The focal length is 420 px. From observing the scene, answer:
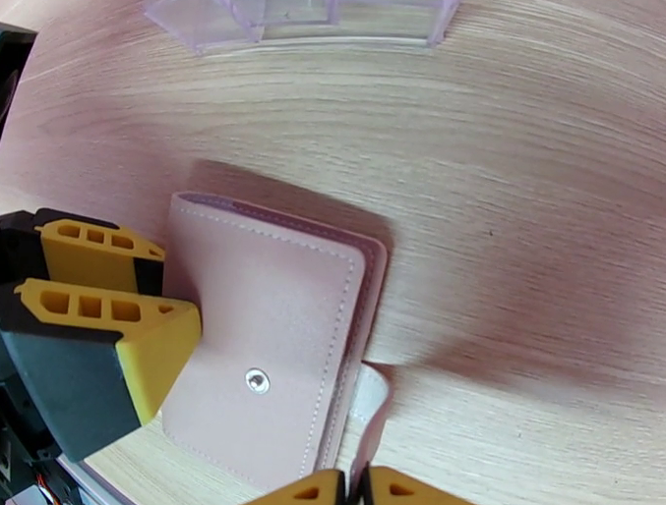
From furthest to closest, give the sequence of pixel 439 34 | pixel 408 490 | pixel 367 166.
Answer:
pixel 367 166, pixel 439 34, pixel 408 490

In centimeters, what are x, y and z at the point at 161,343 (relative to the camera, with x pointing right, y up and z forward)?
(-5.2, -2.7, 11.5)

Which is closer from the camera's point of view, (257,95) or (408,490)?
(408,490)

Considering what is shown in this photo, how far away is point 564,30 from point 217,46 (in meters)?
0.121

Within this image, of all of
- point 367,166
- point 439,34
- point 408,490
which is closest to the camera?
point 408,490

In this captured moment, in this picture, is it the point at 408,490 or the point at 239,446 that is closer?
the point at 408,490

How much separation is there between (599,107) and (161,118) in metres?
0.159

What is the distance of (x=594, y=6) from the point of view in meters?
0.086

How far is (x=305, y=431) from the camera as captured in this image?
12.8 cm

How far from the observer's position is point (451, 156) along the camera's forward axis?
113 mm

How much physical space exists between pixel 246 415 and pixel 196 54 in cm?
13.9

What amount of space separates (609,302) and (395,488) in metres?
0.079

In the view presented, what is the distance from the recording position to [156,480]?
19.6cm

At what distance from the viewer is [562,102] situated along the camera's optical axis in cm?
9.7

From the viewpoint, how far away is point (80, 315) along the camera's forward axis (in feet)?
0.338

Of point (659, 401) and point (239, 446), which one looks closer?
point (659, 401)

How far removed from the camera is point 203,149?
14.8 centimetres

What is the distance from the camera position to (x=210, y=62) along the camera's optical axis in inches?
5.59

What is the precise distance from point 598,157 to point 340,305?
0.086 meters

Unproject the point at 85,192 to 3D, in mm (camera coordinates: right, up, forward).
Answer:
(-129, 33, 184)

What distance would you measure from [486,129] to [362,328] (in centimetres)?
7.0

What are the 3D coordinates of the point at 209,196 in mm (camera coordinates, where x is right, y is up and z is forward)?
(-44, 20, 142)

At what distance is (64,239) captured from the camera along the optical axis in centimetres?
12.7
